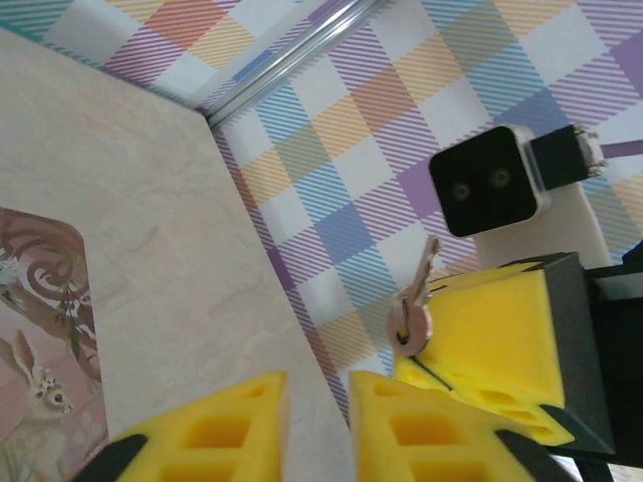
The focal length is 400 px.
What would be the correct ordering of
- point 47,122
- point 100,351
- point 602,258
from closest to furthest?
1. point 602,258
2. point 100,351
3. point 47,122

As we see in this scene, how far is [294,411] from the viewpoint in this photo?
1.775 feet

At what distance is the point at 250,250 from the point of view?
2.149ft

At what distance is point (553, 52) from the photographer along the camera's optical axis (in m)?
0.60

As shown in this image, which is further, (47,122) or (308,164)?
(308,164)

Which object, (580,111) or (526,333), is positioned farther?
(580,111)

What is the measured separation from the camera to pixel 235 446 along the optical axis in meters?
0.07

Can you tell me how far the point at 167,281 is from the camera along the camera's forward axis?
0.45m

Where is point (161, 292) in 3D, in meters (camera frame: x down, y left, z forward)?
(0.056, 0.172, 0.437)

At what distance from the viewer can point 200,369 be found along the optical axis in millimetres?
433

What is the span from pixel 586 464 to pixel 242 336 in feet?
1.45

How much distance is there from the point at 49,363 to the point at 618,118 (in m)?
0.73

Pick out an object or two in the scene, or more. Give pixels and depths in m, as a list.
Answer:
- key [414, 301]: 0.101 m

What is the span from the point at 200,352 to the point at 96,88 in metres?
0.37

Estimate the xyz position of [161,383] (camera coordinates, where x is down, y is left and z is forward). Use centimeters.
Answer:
(13.6, 15.0, 38.0)

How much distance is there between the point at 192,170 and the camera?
2.031ft

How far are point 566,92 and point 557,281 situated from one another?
62.5 centimetres

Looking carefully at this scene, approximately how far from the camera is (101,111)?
499 millimetres
